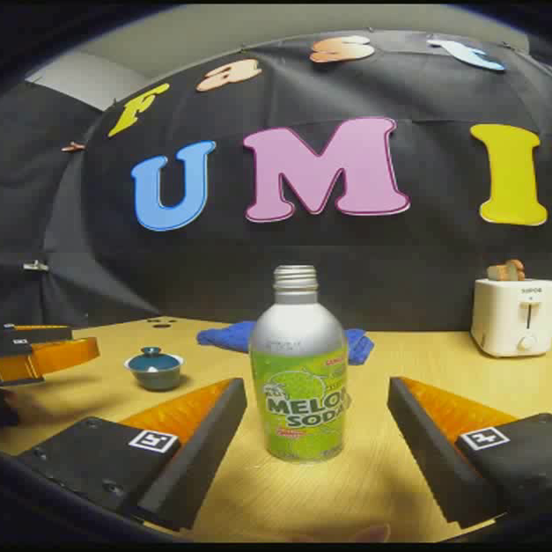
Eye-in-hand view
Moving the teal teacup lid horizontally to reach the bottle: right or left?
right

Against the teal teacup lid as a reference, what is the depth of the bottle relative to the camera? Answer farther or closer.
closer

Is the bottle over 25 mm across? True or false?
True.

